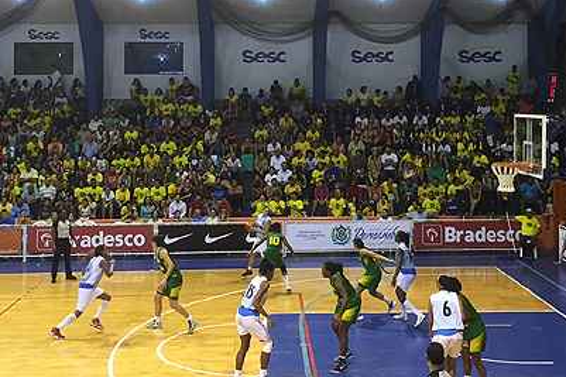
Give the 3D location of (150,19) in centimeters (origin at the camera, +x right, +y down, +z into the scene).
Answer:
(-513, -654, 3313)

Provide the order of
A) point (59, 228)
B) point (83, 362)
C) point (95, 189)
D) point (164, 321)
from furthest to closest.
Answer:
point (95, 189) > point (59, 228) > point (164, 321) > point (83, 362)

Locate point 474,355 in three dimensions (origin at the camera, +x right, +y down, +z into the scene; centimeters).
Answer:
(260, 224, 1189)

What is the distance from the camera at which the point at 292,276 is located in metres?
22.4

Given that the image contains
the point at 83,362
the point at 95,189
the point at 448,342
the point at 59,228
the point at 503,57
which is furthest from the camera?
the point at 503,57

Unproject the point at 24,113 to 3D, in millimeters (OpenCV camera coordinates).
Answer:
(-9500, -2759, 31860)

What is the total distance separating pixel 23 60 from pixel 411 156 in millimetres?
15734

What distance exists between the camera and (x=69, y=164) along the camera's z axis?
28.4 m

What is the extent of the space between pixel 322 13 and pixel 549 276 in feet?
45.2

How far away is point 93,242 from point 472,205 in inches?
441

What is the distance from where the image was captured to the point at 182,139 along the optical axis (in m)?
30.4

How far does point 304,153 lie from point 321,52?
191 inches

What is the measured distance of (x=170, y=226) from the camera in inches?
988

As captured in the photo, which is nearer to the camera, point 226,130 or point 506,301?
point 506,301

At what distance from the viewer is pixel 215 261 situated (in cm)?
2471

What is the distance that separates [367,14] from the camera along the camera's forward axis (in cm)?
3241

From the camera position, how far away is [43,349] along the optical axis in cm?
1480

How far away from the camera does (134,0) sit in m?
31.5

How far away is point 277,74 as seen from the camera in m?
33.9

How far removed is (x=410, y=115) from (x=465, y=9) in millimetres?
4503

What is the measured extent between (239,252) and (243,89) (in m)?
9.92

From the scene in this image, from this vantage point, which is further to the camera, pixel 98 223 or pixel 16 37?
pixel 16 37
